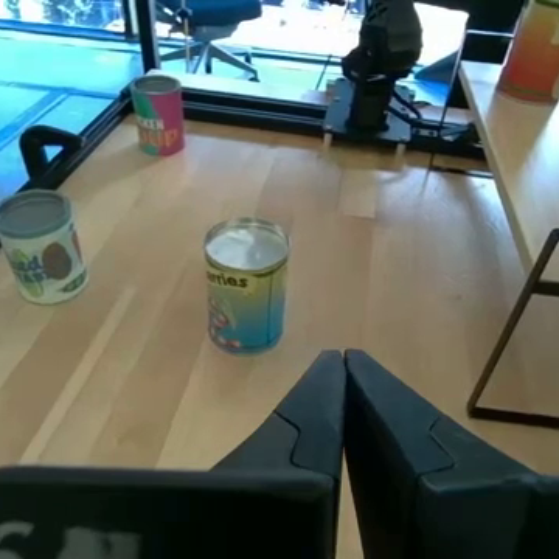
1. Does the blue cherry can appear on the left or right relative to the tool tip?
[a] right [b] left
[b] left
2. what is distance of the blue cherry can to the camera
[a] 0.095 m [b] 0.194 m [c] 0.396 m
[c] 0.396 m
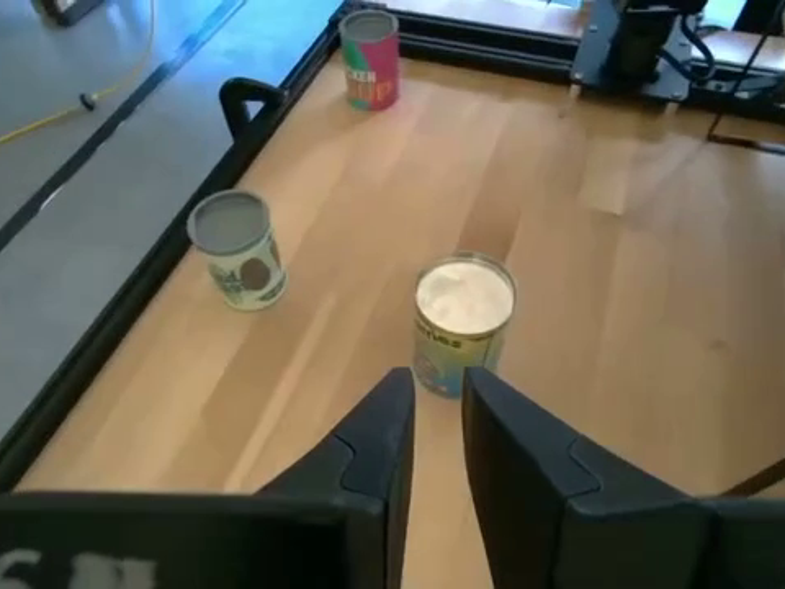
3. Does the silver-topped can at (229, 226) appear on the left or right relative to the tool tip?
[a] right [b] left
[b] left
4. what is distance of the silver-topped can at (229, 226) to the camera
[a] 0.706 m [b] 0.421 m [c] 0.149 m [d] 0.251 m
[b] 0.421 m
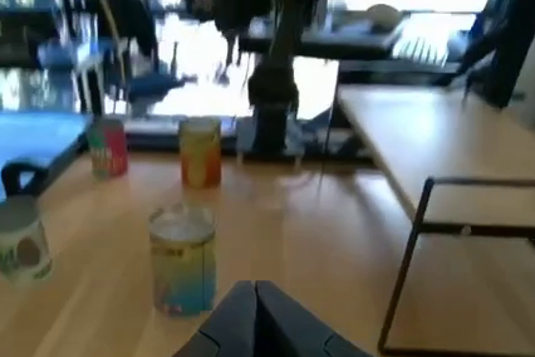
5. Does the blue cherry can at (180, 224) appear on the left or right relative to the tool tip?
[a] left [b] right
[a] left
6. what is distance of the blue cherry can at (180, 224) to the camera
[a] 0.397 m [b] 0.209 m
[a] 0.397 m
